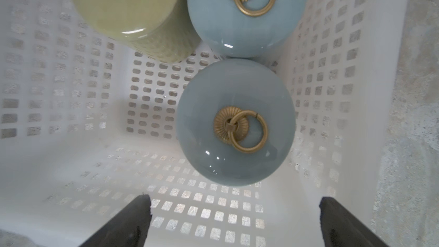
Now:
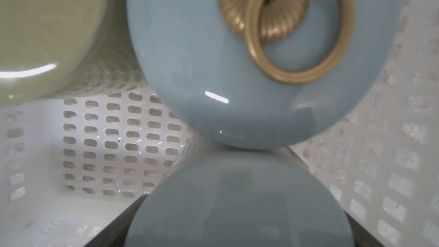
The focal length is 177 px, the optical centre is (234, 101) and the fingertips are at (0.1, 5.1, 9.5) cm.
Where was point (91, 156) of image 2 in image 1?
[145, 107]
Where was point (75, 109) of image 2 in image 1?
[139, 76]
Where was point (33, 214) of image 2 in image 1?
[108, 141]
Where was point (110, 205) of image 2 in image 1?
[154, 142]
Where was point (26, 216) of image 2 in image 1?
[105, 140]
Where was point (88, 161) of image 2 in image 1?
[143, 111]
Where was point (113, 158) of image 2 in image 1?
[159, 109]
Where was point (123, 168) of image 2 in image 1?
[165, 116]
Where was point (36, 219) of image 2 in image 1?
[110, 144]
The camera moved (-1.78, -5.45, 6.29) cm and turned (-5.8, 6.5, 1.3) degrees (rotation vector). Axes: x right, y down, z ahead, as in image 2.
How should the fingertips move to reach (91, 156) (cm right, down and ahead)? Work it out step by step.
Match in image 1: (145, 107)
Lens distortion: small
With the camera's turn undone = (145, 107) rotated by (5.8, -6.5, -1.3) degrees = (118, 91)
Parallax in y = 91 − 156 = -65 px
Pixels from centre = 91 − 101 = -10 px
Depth = (focal length × move down − pixels from centre × move ahead) / parallax = (177 × (-5.45) − (-10) × 6.29) / (-65) = (-964.65 − (-62.9)) / (-65) = -901.75 / (-65) = 13.9 cm
Right of the camera ≈ -11.3 cm
Down from the camera ≈ 4.0 cm
From the fingertips = (right, down, depth) − fingertips = (-11.3, 4.0, 13.9) − (0.1, 5.1, 9.5) = (-11.4, -1.1, 4.4) cm
Between the fingers? no
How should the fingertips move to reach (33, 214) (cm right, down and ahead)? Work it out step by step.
Match in image 1: (108, 141)
Lens distortion: small
With the camera's turn undone = (108, 141) rotated by (5.8, -6.5, -1.3) degrees = (79, 129)
Parallax in y = 129 − 214 = -85 px
Pixels from centre = 129 − 101 = 28 px
Depth = (focal length × move down − pixels from centre × move ahead) / parallax = (177 × (-5.45) − 28 × 6.29) / (-85) = (-964.65 − 176.12) / (-85) = -1140.77 / (-85) = 13.4 cm
Right of the camera ≈ -15.3 cm
Down from the camera ≈ 8.0 cm
From the fingertips = (right, down, depth) − fingertips = (-15.3, 8.0, 13.4) − (0.1, 5.1, 9.5) = (-15.4, 2.9, 3.9) cm
Between the fingers? no
